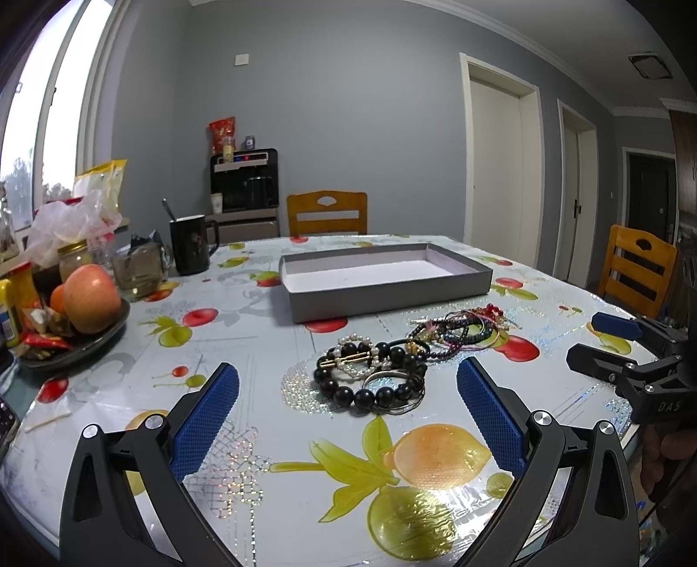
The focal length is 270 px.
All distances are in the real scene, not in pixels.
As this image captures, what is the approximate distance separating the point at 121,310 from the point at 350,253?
0.394 meters

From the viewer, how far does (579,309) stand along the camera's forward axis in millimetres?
304

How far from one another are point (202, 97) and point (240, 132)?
39.6cm

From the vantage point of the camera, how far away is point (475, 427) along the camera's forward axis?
151 millimetres

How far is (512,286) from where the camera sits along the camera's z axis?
400 mm

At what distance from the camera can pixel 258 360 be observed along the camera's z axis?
23.2cm

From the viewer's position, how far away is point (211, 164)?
4.189ft

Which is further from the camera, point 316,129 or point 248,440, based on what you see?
point 316,129

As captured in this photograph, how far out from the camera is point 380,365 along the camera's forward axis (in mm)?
219

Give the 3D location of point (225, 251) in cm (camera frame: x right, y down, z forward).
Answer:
(-34.0, -10.4, 67.8)

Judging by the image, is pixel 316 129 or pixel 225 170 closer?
pixel 225 170

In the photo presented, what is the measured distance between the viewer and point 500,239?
6.822 ft

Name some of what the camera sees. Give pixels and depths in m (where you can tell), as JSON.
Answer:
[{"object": "grey box", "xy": [384, 279]}, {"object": "table", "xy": [262, 436], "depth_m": 0.150}, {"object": "fruit plate", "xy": [79, 340]}, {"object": "pearl clip", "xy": [355, 356], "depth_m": 0.221}]

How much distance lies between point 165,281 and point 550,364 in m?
0.632

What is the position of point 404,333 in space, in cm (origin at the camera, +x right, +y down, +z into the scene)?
(5.9, 4.8, 27.9)

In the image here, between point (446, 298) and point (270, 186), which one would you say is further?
point (270, 186)

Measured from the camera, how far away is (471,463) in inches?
4.86

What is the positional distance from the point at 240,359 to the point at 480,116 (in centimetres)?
235.2
